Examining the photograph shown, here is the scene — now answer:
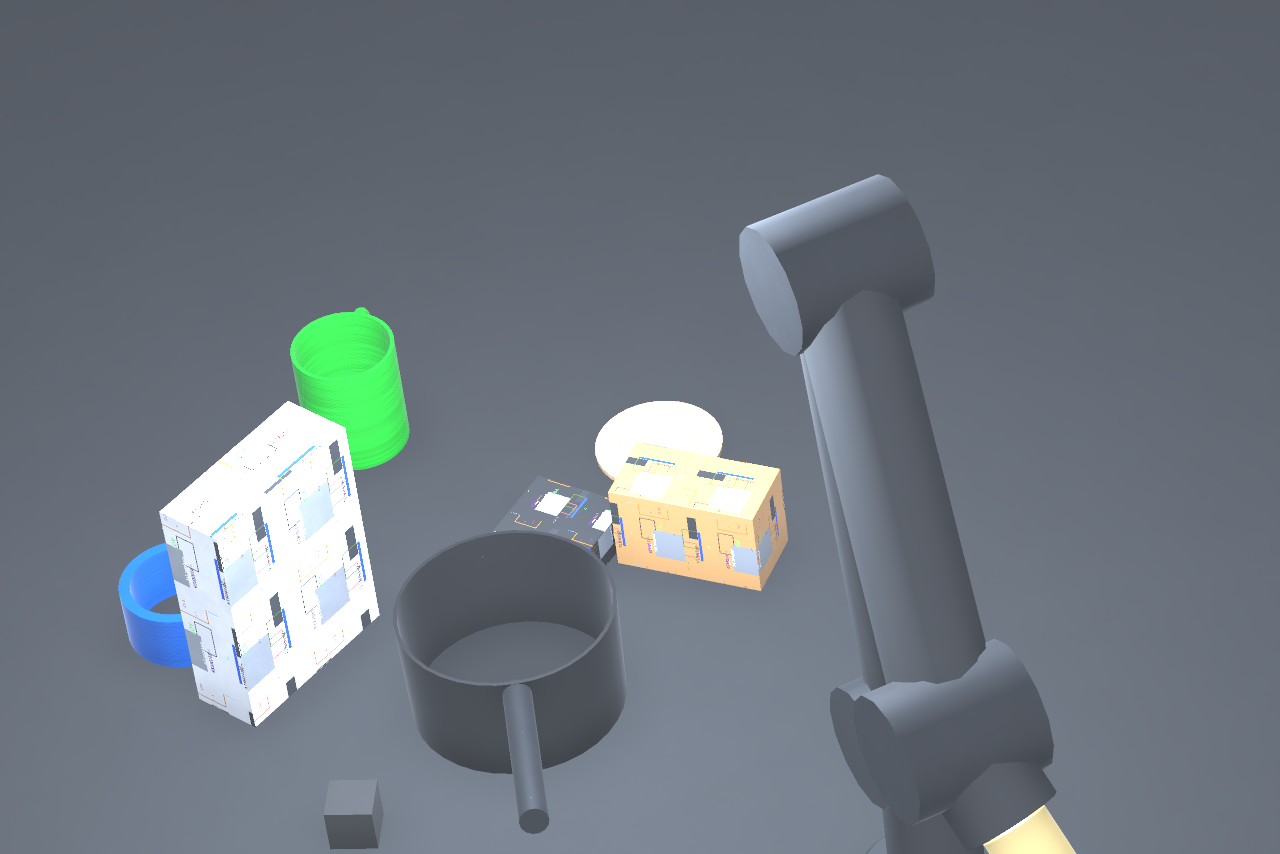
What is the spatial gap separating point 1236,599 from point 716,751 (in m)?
0.418

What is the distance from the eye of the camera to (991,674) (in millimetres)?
3673

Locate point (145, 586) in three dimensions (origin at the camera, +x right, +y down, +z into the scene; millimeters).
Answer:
(-386, 125, 4398)

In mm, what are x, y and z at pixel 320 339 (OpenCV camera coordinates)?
(-256, -70, 4518)

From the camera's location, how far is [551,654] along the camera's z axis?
4323 mm

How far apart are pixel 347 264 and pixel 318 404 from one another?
263 millimetres

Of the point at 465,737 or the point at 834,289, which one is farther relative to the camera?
the point at 465,737

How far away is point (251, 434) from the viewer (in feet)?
13.964

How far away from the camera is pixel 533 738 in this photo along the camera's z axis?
161.85 inches

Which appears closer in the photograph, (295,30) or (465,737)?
(465,737)

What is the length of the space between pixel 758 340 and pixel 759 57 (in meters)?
0.375

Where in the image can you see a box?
[698, 516]

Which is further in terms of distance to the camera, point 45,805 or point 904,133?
point 904,133

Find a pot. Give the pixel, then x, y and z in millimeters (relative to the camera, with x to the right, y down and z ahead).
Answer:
[512, 656], at (-98, 176, 4325)

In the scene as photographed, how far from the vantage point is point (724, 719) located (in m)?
4.256

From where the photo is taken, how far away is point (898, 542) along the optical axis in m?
3.691

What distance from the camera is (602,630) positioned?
4313 mm

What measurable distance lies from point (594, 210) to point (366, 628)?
0.521 m

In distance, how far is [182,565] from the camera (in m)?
4.227
